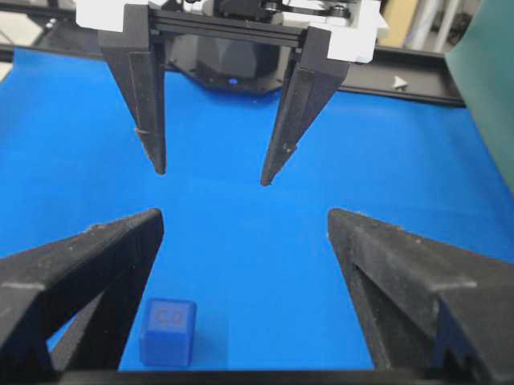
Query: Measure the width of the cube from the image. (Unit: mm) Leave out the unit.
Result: 38
